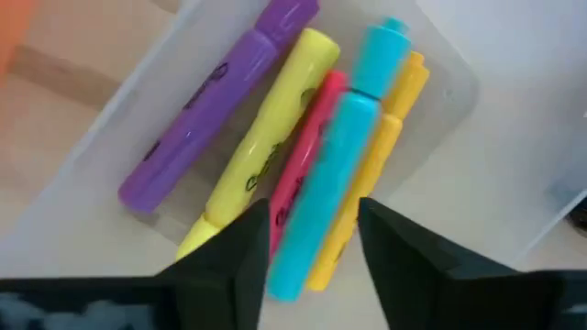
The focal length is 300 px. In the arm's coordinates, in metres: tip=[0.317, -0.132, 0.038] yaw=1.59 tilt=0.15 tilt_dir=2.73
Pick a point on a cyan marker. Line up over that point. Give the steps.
Cyan marker: pixel (339, 146)
Going straight down, the gripper lands at: (314, 199)
Offset right in the image ≈ 0.010 m
Offset up in the image ≈ 0.023 m
Image right, in the arm's axes = (cos(yaw), sin(yaw)) = (cos(1.59), sin(1.59)) = (-0.019, 1.000)
Image up, in the arm's axes = (-sin(yaw), cos(yaw)) = (-1.000, -0.019)
Move = offset right × image right + offset up × image up = 0.010 × (-0.019, 1.000) + 0.023 × (-1.000, -0.019) = (-0.023, 0.010) m
Goal = tip + move = (0.317, -0.132) + (-0.023, 0.010) = (0.294, -0.122) m
Length of the move = √((-0.023)² + 0.010²) = 0.025 m
Lined up before the move (within 0.02 m)? 0.025 ≥ 0.02, so no
